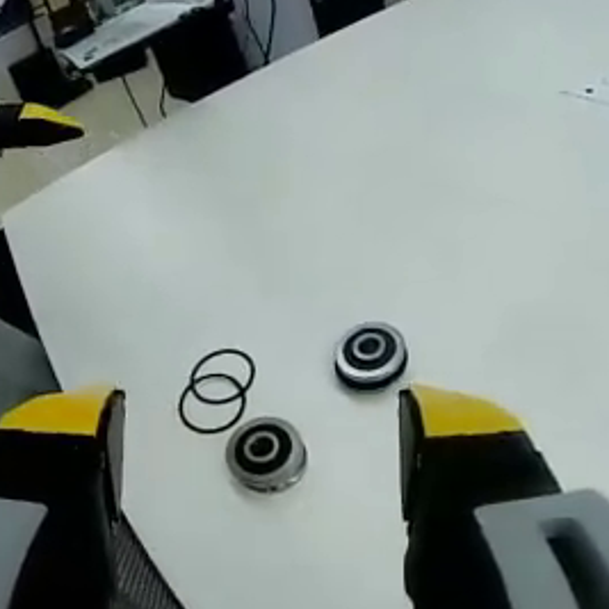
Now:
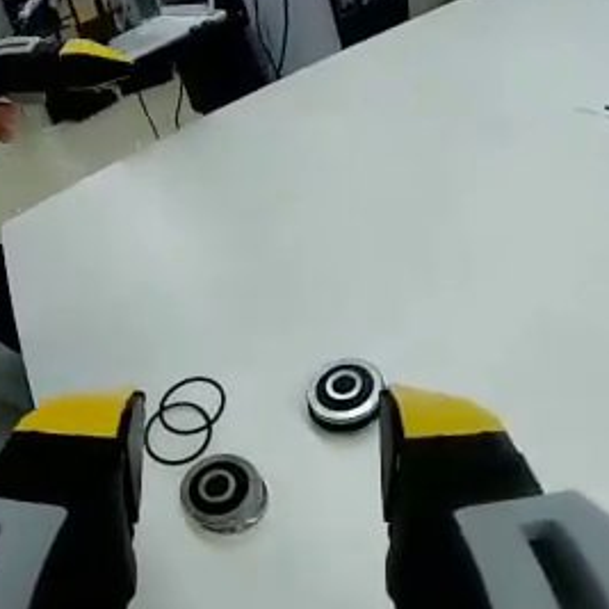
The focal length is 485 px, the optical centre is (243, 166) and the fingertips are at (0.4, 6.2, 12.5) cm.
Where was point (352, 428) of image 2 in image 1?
[379, 386]
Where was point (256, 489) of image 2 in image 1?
[297, 448]
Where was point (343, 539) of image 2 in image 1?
[376, 495]
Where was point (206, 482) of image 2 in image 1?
[250, 443]
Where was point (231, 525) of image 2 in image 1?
[274, 485]
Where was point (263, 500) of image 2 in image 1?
[303, 460]
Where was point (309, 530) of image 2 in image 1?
[345, 486]
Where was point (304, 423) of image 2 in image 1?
[333, 384]
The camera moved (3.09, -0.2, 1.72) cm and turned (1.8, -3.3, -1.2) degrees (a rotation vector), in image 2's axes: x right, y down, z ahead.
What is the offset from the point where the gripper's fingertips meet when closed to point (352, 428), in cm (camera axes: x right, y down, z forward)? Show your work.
In image 1: (379, 386)
Lens distortion: noticeable, but triangulation still works here
With the camera's turn undone = (379, 386) rotated by (-1.8, 3.3, 1.2) degrees = (407, 412)
Disparity in x = 407 − 352 = 55 px
Pixels from centre = 407 − 243 = 164 px
Depth = (focal length × move right − pixels from centre × move ahead) / disparity = (485 × 3.09 − 164 × 1.72) / 55 = (1498.65 − 282.08) / 55 = 1216.57 / 55 = 22.1 cm
Right of the camera ≈ 5.7 cm
Down from the camera ≈ 13.6 cm
Offset = (right, down, depth) − fingertips = (5.7, 13.6, 22.1) − (0.4, 6.2, 12.5) = (5.3, 7.4, 9.6) cm
Is that point where the fingertips would close? no
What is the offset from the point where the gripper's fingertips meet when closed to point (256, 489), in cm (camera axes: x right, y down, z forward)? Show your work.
In image 1: (297, 448)
Lens distortion: too large to triangulate
Depth by eye ≈ 19.5 cm
Right of the camera ≈ 0.6 cm
Down from the camera ≈ 15.5 cm
Offset = (right, down, depth) − fingertips = (0.6, 15.5, 19.5) − (0.4, 6.2, 12.5) = (0.2, 9.3, 7.0) cm
Is that point where the fingertips would close? no
